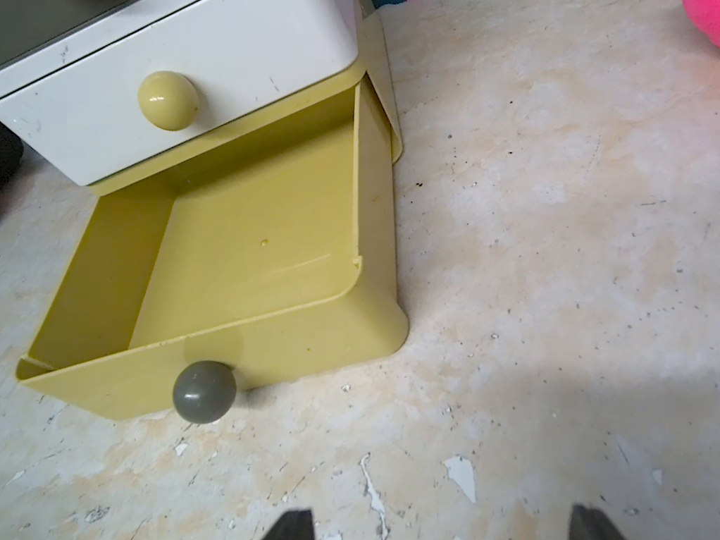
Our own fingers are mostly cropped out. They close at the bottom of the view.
> Do you know how far the fingertips are from the yellow drawer at 233,263? Answer in meters.
Approx. 0.274 m
> Do you know how far the fingertips are from the gray knob at 205,386? Answer in meters.
Approx. 0.173 m
